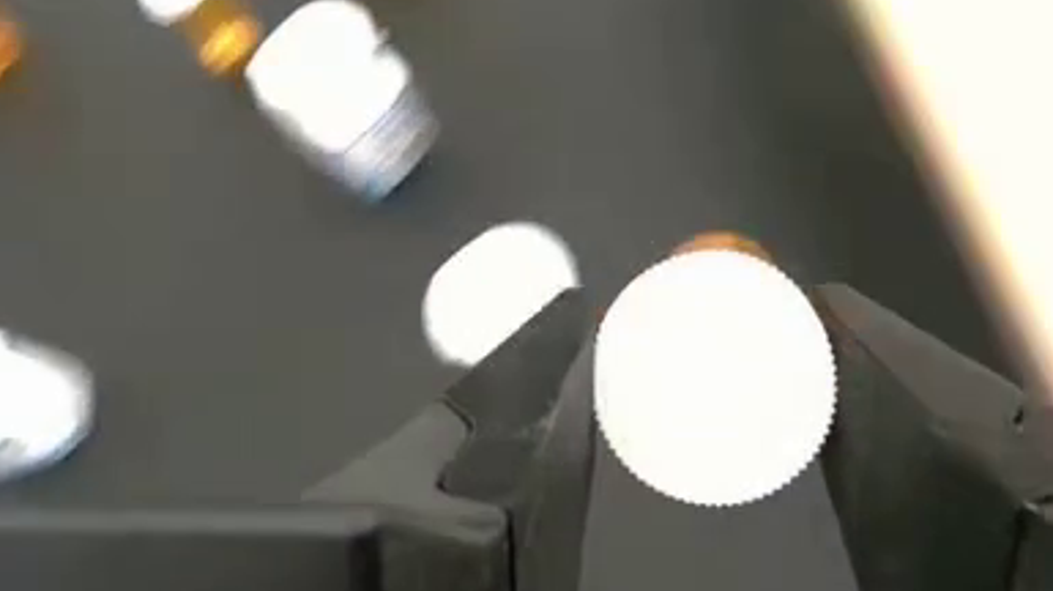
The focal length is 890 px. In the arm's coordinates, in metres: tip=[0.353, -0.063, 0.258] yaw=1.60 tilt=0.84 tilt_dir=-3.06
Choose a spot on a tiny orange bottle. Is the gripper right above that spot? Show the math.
Tiny orange bottle: at (712, 376)
Going straight down, the gripper lands at: (697, 317)
Error right in the picture ~ 0.001 m
Error up in the picture ~ -0.011 m
Picture right, in the arm's axes = (cos(yaw), sin(yaw)) = (cos(1.60), sin(1.60)) = (-0.029, 1.000)
Picture up, in the arm's axes = (-sin(yaw), cos(yaw)) = (-1.000, -0.029)
Move = error right * picture right + error up * picture up = 0.001 * (-0.029, 1.000) + (-0.011) * (-1.000, -0.029) = (0.011, 0.001) m
Goal = tip + move = (0.353, -0.063) + (0.011, 0.001) = (0.364, -0.062) m
Length of the move = sqrt(0.011**2 + 0.001**2) = 0.011 m
Lined up (within 0.02 m)? 0.011 < 0.02, so yes
